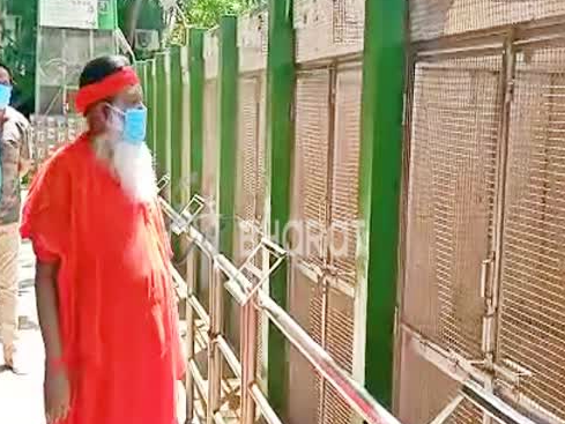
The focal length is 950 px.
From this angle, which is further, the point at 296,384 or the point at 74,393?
the point at 296,384

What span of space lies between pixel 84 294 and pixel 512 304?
137cm

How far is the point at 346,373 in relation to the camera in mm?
2300

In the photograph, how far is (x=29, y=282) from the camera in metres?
8.74

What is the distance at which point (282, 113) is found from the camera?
4.03 meters

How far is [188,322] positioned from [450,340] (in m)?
2.55

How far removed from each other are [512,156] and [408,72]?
61cm

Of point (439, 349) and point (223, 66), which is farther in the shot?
point (223, 66)

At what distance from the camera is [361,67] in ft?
10.3

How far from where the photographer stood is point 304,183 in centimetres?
396

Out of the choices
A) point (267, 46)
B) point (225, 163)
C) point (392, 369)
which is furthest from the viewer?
point (225, 163)

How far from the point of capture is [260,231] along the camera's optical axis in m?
4.39

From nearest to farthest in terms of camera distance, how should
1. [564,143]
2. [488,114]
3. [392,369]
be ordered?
[564,143] < [488,114] < [392,369]

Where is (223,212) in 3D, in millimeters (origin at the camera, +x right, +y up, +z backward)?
(-325, 0, -5245)

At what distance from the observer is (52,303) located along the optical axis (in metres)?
2.88

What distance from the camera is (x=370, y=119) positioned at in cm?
261

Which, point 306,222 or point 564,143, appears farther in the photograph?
point 306,222

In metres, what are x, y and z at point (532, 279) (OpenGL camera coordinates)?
(0.52, -0.14, -2.01)

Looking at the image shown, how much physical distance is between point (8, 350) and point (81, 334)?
9.65 feet

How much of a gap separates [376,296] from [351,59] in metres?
0.98

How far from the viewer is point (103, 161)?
293 centimetres

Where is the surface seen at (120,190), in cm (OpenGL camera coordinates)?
(-50, 7, -292)

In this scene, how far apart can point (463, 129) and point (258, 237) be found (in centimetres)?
225
